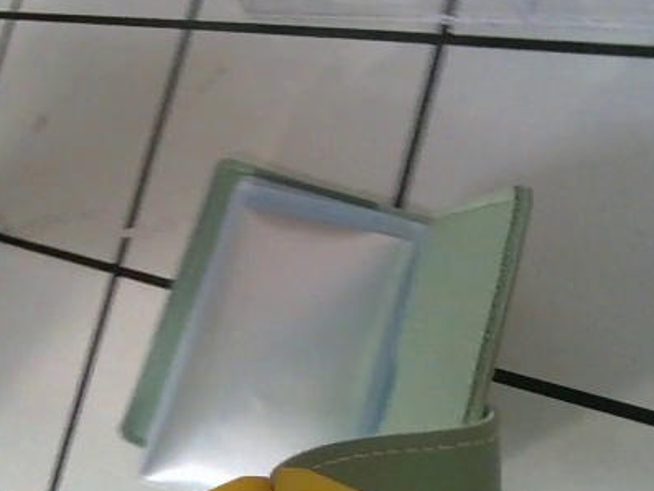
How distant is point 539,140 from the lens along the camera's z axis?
201mm

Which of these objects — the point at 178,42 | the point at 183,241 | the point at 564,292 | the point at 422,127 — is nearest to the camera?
the point at 564,292

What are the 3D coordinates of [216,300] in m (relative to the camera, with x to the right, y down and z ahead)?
(-0.037, 0.019, 0.217)

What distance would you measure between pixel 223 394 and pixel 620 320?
0.120 m

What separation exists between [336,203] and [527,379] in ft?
0.250

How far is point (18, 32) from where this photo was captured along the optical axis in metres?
0.285

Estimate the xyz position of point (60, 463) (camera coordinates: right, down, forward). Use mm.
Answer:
(-99, 81, 230)

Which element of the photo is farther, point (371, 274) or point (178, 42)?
point (178, 42)

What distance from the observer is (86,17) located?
27.3cm

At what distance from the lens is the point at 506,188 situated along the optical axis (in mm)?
200

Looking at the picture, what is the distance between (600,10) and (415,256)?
90 millimetres

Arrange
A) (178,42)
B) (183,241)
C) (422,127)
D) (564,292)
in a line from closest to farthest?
(564,292) → (422,127) → (183,241) → (178,42)

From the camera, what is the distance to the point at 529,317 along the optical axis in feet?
0.625

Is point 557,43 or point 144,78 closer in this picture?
point 557,43

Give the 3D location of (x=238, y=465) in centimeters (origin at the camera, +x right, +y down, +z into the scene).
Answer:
(-2.8, 7.0, 20.3)

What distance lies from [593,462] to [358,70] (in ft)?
0.458

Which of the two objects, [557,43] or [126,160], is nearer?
[557,43]

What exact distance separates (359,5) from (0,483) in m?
0.223

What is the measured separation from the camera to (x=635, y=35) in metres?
0.199

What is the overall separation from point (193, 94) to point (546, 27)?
123 millimetres

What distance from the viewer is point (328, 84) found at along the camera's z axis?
0.228m

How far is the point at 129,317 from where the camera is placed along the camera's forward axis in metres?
0.234

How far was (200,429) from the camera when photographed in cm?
21.2
